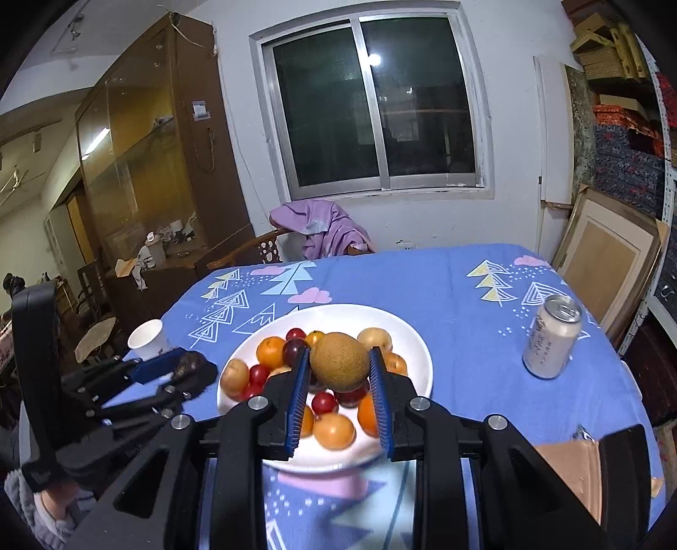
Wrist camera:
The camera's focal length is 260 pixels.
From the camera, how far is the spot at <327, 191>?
56.8 inches.

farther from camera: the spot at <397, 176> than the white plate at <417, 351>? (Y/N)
Y.

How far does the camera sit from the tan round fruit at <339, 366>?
4.3 inches.

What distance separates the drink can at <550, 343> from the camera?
8.3 inches.

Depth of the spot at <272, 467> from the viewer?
8.6 inches.

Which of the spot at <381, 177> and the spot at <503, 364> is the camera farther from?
The spot at <381, 177>.

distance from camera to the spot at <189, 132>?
35.3 inches.

